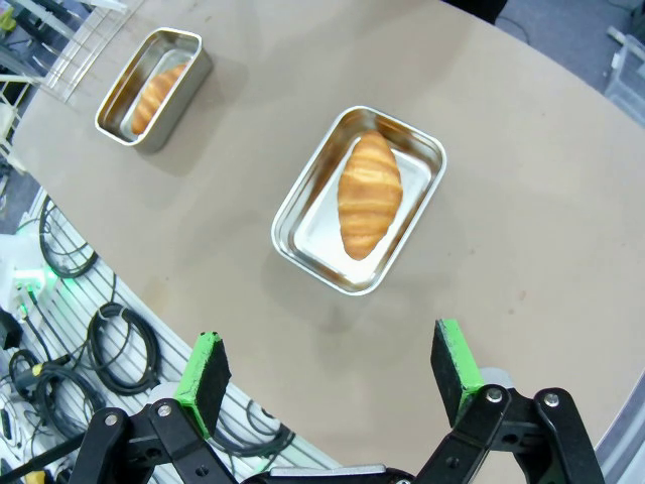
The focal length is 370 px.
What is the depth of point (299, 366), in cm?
41.7
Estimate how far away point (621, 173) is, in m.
0.36
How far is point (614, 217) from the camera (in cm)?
35.9
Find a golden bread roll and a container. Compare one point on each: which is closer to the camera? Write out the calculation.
Golden bread roll: at (370, 191), depth ≈ 37.2 cm
Container: at (168, 47), depth ≈ 48.8 cm
Compare the depths: 37.2 < 48.8
Answer: golden bread roll
